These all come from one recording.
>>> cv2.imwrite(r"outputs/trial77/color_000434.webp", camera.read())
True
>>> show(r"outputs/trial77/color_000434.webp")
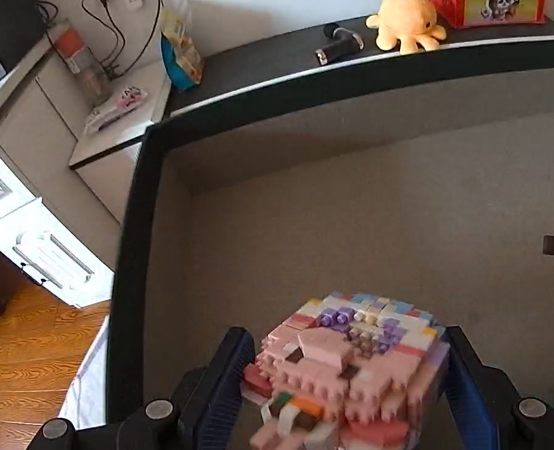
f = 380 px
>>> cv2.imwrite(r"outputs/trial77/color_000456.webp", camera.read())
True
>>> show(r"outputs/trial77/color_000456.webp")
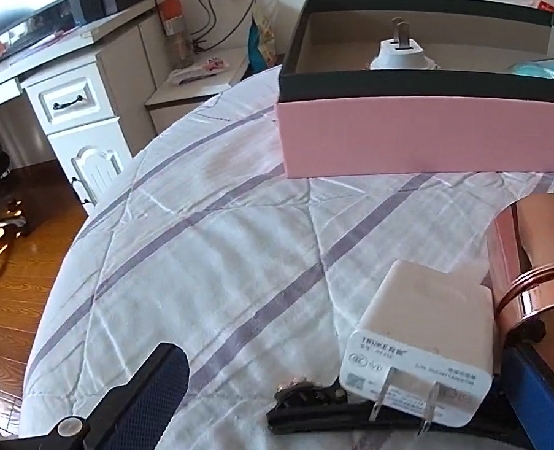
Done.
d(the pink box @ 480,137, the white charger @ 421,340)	14 centimeters
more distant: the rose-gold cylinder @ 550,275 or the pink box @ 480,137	the pink box
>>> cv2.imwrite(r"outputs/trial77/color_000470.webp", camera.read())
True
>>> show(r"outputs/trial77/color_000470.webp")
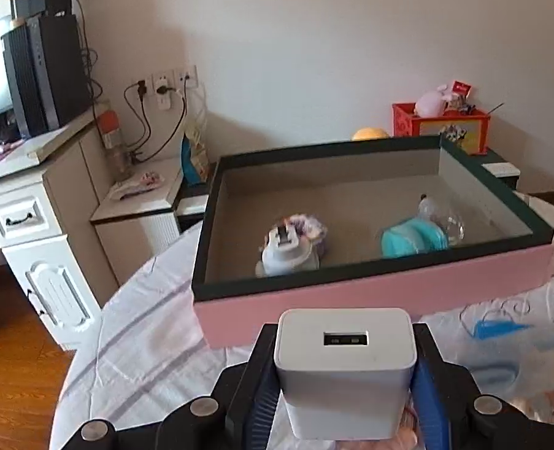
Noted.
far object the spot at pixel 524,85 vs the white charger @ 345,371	the spot at pixel 524,85
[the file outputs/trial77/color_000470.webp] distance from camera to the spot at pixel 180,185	128 centimeters
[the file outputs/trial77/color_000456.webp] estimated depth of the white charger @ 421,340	9 centimeters
